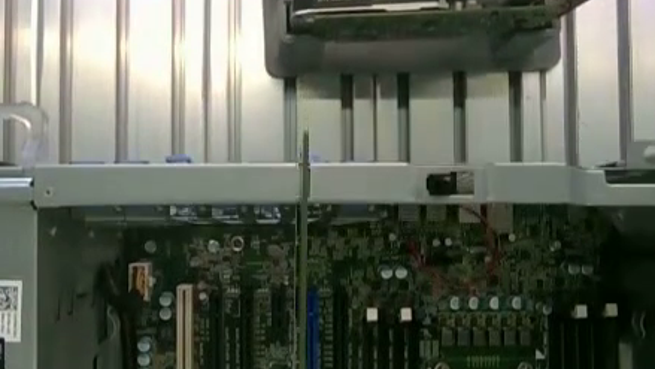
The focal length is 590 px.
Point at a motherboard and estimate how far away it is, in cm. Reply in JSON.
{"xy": [422, 360], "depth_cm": 39.1}
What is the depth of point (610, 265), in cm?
39.4
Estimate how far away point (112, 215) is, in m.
0.28
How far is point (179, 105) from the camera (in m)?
0.41
